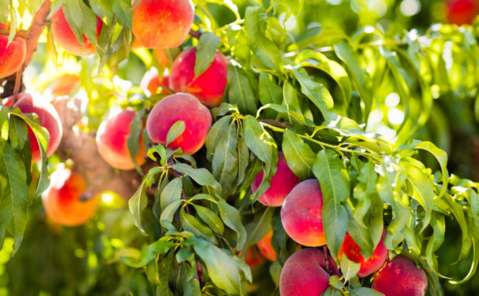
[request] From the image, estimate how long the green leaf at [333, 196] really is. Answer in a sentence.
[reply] The true length of the green leaf at [333, 196], not its pixel size, is 4.4in.
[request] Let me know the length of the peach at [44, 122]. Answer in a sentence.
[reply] Based on the photo, the length of the peach at [44, 122] is estimated at 3.2in.
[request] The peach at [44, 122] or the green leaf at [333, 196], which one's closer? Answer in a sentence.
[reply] Looking at the green leaf at [333, 196] and the peach at [44, 122], what sits nearer the lens is the green leaf.
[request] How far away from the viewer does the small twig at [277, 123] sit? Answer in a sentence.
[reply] The camera sees the small twig at [277, 123] at a depth of 35.2in.
